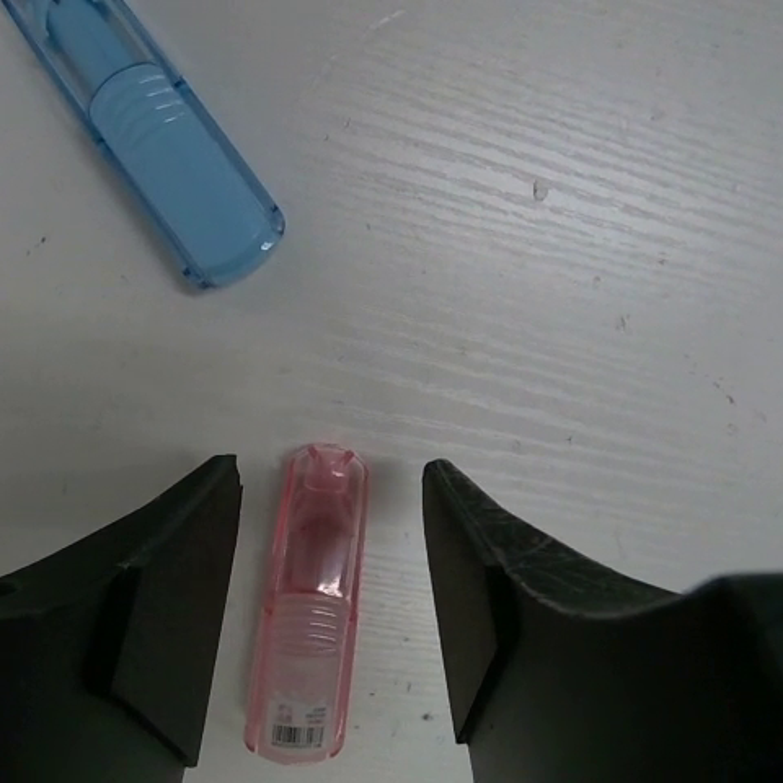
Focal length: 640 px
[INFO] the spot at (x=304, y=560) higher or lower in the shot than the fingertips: Lower.
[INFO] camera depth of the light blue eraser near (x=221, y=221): 14.4 cm.
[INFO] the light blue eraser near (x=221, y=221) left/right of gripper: Left.
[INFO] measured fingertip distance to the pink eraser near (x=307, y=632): 4.4 cm.
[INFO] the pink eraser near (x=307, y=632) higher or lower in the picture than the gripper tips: Lower.
